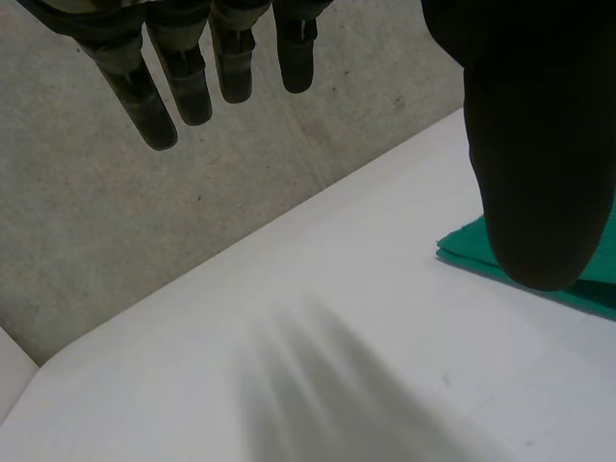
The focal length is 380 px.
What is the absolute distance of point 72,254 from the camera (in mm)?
599

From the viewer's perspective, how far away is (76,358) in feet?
1.77

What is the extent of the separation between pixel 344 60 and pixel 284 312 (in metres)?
0.52

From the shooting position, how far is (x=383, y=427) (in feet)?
0.64

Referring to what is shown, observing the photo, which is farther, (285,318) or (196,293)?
(196,293)

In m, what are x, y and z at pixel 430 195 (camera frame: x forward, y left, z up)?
(0.436, -0.141, 0.044)

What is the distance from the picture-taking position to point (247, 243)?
63.6 cm

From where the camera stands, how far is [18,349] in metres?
0.57

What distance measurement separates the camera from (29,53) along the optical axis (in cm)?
53.5

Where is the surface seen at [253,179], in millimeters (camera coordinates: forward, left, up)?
(672, 98, 97)

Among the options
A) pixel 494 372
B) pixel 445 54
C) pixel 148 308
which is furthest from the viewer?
pixel 445 54

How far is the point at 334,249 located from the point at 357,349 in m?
0.19

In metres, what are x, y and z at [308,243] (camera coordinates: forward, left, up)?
(0.494, 0.001, -0.013)

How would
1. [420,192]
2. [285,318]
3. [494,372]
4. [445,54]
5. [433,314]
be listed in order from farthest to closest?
[445,54], [420,192], [285,318], [433,314], [494,372]

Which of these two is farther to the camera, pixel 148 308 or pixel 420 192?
pixel 148 308

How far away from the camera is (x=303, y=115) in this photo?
680mm

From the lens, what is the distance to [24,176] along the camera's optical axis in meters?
0.56

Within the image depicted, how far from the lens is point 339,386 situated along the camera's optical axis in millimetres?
237

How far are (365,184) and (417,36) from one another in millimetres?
344

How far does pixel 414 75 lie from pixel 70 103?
60.1cm

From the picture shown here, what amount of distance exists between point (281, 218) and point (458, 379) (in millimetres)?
503

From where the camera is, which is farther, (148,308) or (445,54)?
(445,54)

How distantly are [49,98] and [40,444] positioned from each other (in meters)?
0.46
